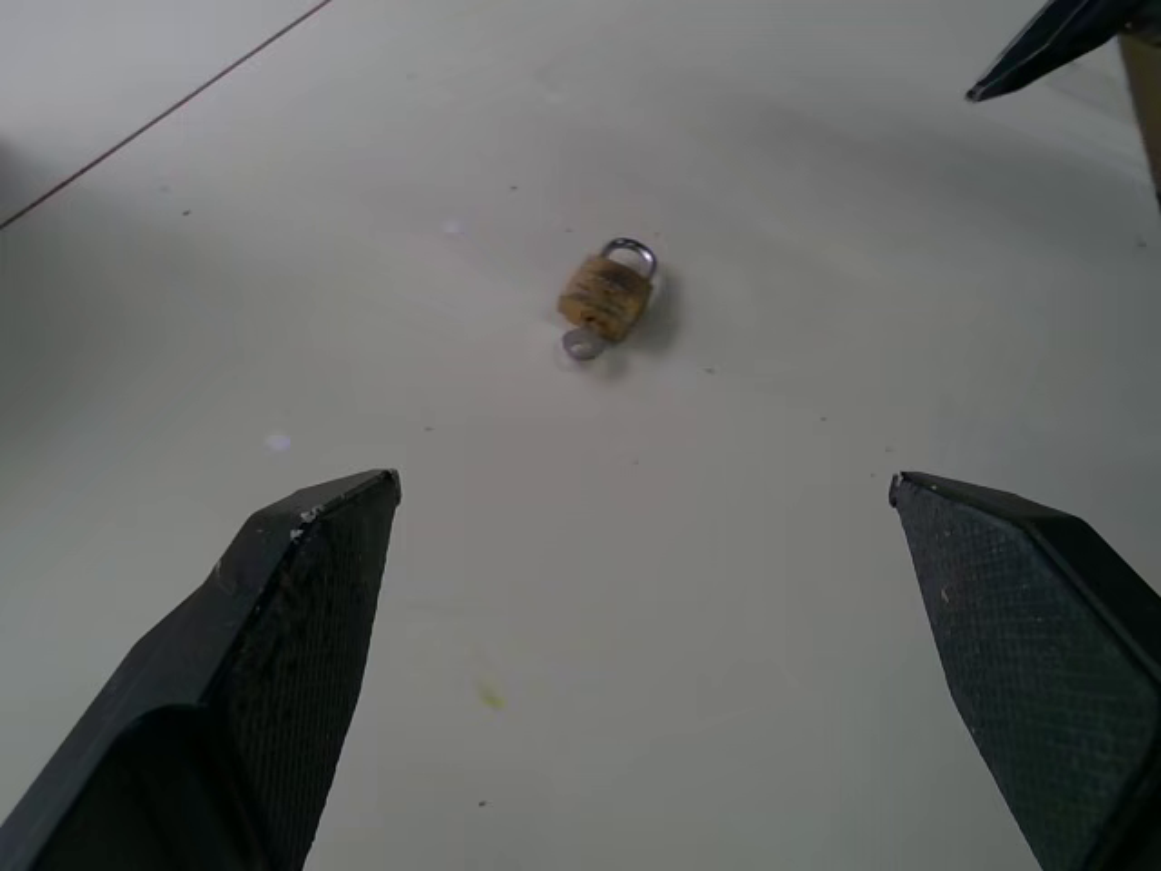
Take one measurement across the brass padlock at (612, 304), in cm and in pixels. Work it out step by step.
Real size ~ 2.5 cm
Edge pixels: (573, 275), (636, 322)
Size in the image = sqrt((636 - 573)**2 + (322 - 275)**2) = 79 px
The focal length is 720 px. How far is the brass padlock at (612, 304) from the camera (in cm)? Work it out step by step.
Depth = focal length * real size / size in the image = 720 * 2.5 / 79 = 22.8 cm
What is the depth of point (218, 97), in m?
0.255
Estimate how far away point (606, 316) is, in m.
0.218
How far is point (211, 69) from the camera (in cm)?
26.2
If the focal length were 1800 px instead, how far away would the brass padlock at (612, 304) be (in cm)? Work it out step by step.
Depth = focal length * real size / size in the image = 1800 * 2.5 / 79 = 57.0 cm
